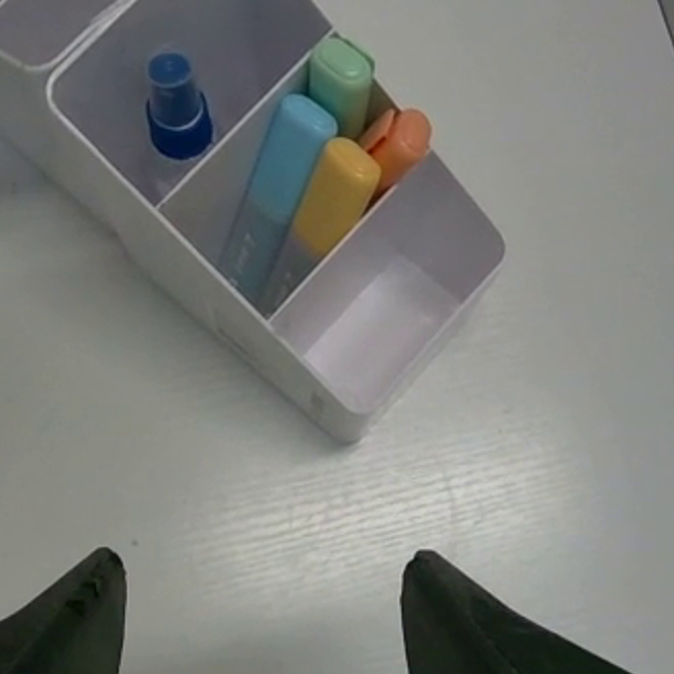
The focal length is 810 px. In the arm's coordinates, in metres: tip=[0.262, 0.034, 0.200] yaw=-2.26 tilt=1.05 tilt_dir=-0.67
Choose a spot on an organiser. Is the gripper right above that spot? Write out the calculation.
Organiser: at (1, 56)
Going straight down, the gripper lands at: (284, 595)
Gap right in the picture: about -0.089 m
Gap up in the picture: about 0.174 m
Picture right, in the arm's axes = (cos(yaw), sin(yaw)) = (cos(-2.26), sin(-2.26)) = (-0.636, -0.772)
Picture up, in the arm's axes = (-sin(yaw), cos(yaw)) = (0.772, -0.636)
Move = gap right * picture right + gap up * picture up = -0.089 * (-0.636, -0.772) + 0.174 * (0.772, -0.636) = (0.191, -0.042) m
New position = tip + move = (0.262, 0.034) + (0.191, -0.042) = (0.453, -0.008) m
Distance to move = sqrt(0.191^2 + (-0.042)^2) = 0.196 m
Lined up (within 0.02 m)? 0.196 >= 0.02, so no
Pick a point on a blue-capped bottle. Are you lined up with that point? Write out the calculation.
Blue-capped bottle: at (177, 109)
Going straight down, the gripper lands at: (284, 595)
Gap right in the picture: about -0.031 m
Gap up in the picture: about 0.157 m
Picture right, in the arm's axes = (cos(yaw), sin(yaw)) = (cos(-2.26), sin(-2.26)) = (-0.636, -0.772)
Picture up, in the arm's axes = (-sin(yaw), cos(yaw)) = (0.772, -0.636)
Move = gap right * picture right + gap up * picture up = -0.031 * (-0.636, -0.772) + 0.157 * (0.772, -0.636) = (0.141, -0.076) m
New position = tip + move = (0.262, 0.034) + (0.141, -0.076) = (0.403, -0.042) m
Distance to move = sqrt(0.141^2 + (-0.076)^2) = 0.160 m
Lined up (within 0.02 m)? 0.160 >= 0.02, so no
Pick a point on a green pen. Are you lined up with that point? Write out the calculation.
Green pen: at (341, 72)
Going straight down, the gripper lands at: (284, 595)
Gap right in the picture: about 0.024 m
Gap up in the picture: about 0.172 m
Picture right, in the arm's axes = (cos(yaw), sin(yaw)) = (cos(-2.26), sin(-2.26)) = (-0.636, -0.772)
Picture up, in the arm's axes = (-sin(yaw), cos(yaw)) = (0.772, -0.636)
Move = gap right * picture right + gap up * picture up = 0.024 * (-0.636, -0.772) + 0.172 * (0.772, -0.636) = (0.118, -0.128) m
New position = tip + move = (0.262, 0.034) + (0.118, -0.128) = (0.380, -0.094) m
Distance to move = sqrt(0.118^2 + (-0.128)^2) = 0.174 m
Lined up (within 0.02 m)? 0.174 >= 0.02, so no
